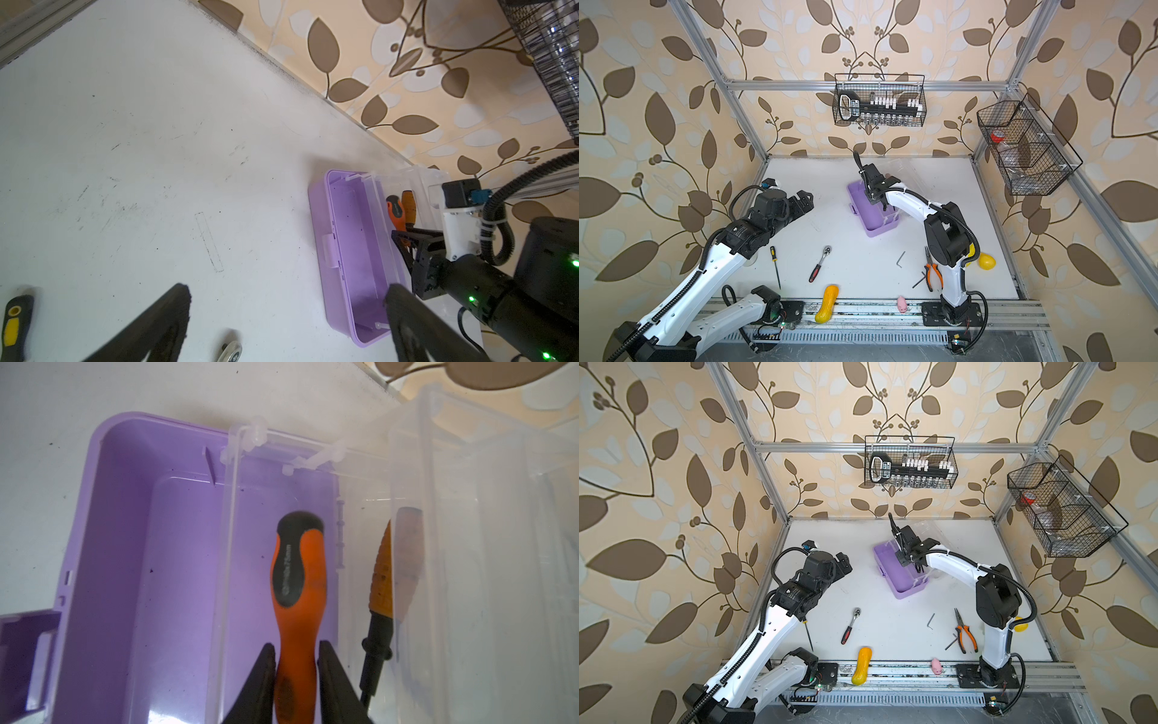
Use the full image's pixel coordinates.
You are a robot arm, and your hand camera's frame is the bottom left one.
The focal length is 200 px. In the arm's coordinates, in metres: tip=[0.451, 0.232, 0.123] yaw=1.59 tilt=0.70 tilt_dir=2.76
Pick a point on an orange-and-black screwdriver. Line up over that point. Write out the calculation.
Orange-and-black screwdriver: at (298, 566)
Going straight down, the gripper lands at: (294, 654)
Gap right in the image ≈ -0.002 m
Gap up in the image ≈ 0.038 m
Image right, in the arm's axes = (cos(yaw), sin(yaw)) = (cos(1.59), sin(1.59)) = (-0.019, 1.000)
Image up, in the arm's axes = (-sin(yaw), cos(yaw)) = (-1.000, -0.019)
Move = gap right * image right + gap up * image up = -0.002 * (-0.019, 1.000) + 0.038 * (-1.000, -0.019) = (-0.038, -0.003) m
New position = tip + move = (0.451, 0.232) + (-0.038, -0.003) = (0.413, 0.229) m
Distance to move = sqrt((-0.038)^2 + (-0.003)^2) = 0.038 m
Already lined up (within 0.02 m)? 0.038 >= 0.02, so no
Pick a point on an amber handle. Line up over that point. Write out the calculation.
Amber handle: at (383, 575)
Going straight down, the gripper lands at: (294, 654)
Gap right in the image ≈ 0.058 m
Gap up in the image ≈ 0.034 m
Image right, in the arm's axes = (cos(yaw), sin(yaw)) = (cos(1.59), sin(1.59)) = (-0.019, 1.000)
Image up, in the arm's axes = (-sin(yaw), cos(yaw)) = (-1.000, -0.019)
Move = gap right * image right + gap up * image up = 0.058 * (-0.019, 1.000) + 0.034 * (-1.000, -0.019) = (-0.035, 0.057) m
New position = tip + move = (0.451, 0.232) + (-0.035, 0.057) = (0.416, 0.289) m
Distance to move = sqrt((-0.035)^2 + 0.057^2) = 0.067 m
Already lined up (within 0.02 m)? 0.067 >= 0.02, so no
